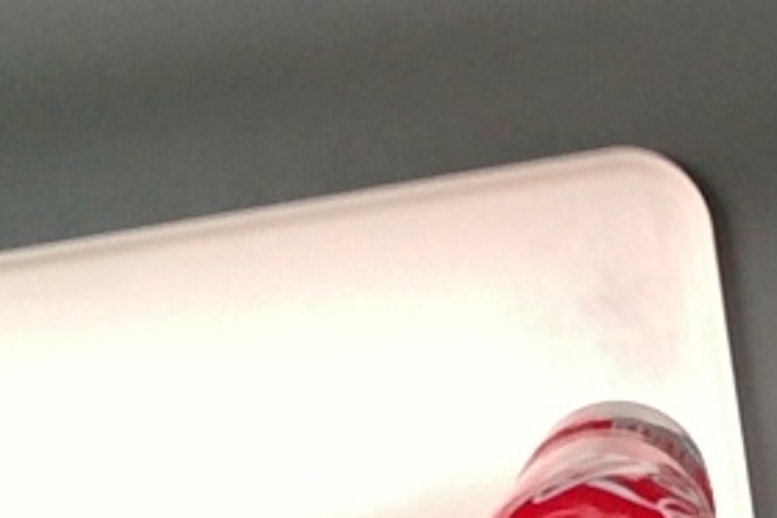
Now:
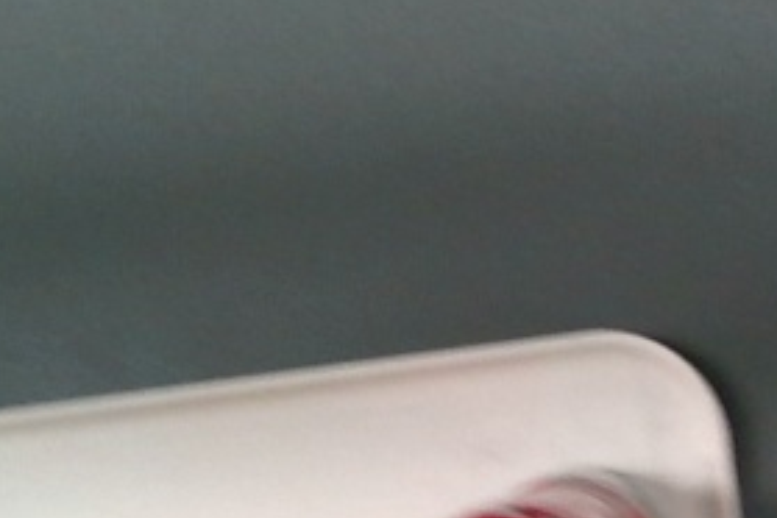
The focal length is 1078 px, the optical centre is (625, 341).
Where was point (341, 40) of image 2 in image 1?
out of view
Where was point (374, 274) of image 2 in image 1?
[448, 112]
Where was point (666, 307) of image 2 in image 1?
[666, 131]
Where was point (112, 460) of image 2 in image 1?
[262, 257]
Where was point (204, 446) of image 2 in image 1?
[328, 245]
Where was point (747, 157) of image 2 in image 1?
[726, 15]
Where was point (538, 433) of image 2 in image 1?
[573, 227]
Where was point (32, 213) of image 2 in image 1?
[193, 75]
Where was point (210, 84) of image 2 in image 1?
out of view
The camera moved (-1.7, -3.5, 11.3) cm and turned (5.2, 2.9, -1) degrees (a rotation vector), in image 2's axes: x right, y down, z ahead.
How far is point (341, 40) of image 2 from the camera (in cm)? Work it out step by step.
Match in image 1: out of view, so can't triangulate
Estimated depth: about 33.0 cm
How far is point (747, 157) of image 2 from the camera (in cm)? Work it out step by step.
Match in image 1: (726, 15)
Lens distortion: small
With the camera's turn undone = (726, 15) rotated by (-5.2, -2.9, 1) degrees = (674, 121)
Shift in x = 674 - 747 = -73 px
Pixels from centre = 674 - 625 = 49 px
Depth = (focal length * move right - pixels from centre * move ahead) / shift = (1078 * (-1.7) - 49 * 11.3) / (-73) = (-1832.6 - 553.7) / (-73) = -2386.3 / (-73) = 32.7 cm
